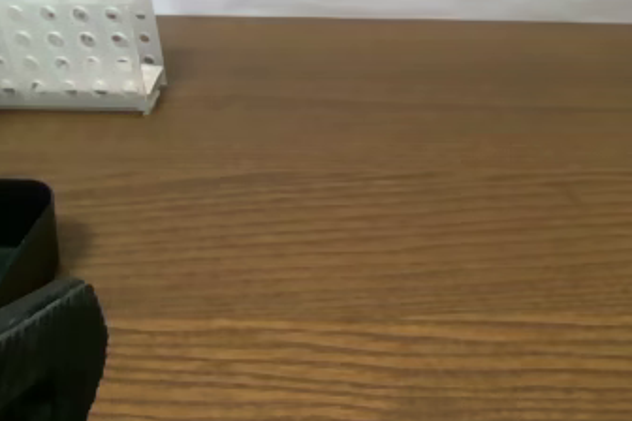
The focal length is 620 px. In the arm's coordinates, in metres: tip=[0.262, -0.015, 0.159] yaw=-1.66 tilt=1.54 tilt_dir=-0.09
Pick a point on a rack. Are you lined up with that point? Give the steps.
Rack: pixel (14, 47)
Spot straight below the gripper: below the image
Offset right in the image ≈ -0.276 m
Offset up in the image ≈ 0.327 m
Image right, in the arm's axes = (cos(yaw), sin(yaw)) = (cos(-1.66), sin(-1.66)) = (-0.089, -0.996)
Image up, in the arm's axes = (-sin(yaw), cos(yaw)) = (0.996, -0.089)
Move = offset right * image right + offset up * image up = -0.276 * (-0.089, -0.996) + 0.327 * (0.996, -0.089) = (0.350, 0.246) m
Goal = tip + move = (0.262, -0.015) + (0.350, 0.246) = (0.612, 0.231) m
Length of the move = sqrt(0.350^2 + 0.246^2) = 0.428 m
Lined up (within 0.02 m)? 0.428 >= 0.02, so no
